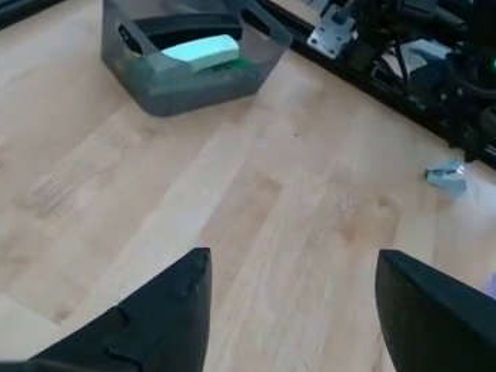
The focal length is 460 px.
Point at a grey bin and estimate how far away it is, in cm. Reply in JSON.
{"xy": [179, 90], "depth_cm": 49.4}
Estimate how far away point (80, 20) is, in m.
0.556
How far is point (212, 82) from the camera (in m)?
0.521
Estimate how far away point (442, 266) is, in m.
0.516
